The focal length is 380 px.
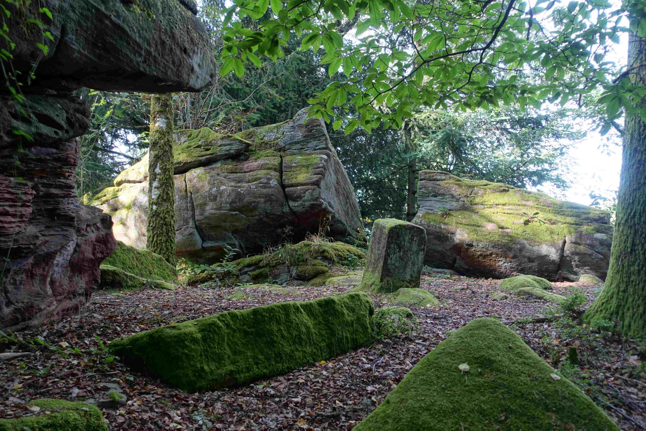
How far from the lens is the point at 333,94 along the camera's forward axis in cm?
338

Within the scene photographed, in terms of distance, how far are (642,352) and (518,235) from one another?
8.10 metres

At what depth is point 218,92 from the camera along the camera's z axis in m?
15.1

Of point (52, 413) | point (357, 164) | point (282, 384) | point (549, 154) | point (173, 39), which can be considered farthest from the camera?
point (357, 164)

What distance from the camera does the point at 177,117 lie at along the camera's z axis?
14594 millimetres

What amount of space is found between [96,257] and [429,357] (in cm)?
403

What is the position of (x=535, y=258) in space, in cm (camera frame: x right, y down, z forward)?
(610, 123, 1096)

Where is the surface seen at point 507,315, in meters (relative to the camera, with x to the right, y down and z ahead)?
(2.67, 1.45, 5.52)

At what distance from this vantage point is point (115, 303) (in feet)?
15.8

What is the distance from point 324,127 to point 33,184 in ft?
31.0

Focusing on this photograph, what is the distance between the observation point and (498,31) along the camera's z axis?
326 cm

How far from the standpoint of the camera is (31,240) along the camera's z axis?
140 inches

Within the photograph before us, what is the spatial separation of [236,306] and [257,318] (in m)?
1.63

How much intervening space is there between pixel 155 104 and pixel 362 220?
1058 centimetres

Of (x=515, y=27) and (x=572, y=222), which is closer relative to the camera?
(x=515, y=27)

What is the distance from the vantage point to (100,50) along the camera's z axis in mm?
3602

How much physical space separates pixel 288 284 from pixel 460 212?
20.2 ft

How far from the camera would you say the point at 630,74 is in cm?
428

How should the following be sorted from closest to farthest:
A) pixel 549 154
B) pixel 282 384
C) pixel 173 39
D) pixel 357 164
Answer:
pixel 282 384 < pixel 173 39 < pixel 549 154 < pixel 357 164

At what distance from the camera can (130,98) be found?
12.8m

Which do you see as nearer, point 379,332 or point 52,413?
point 52,413

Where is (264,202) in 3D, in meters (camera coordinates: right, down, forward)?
(-1.68, -0.37, 10.90)

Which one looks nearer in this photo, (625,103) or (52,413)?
(52,413)
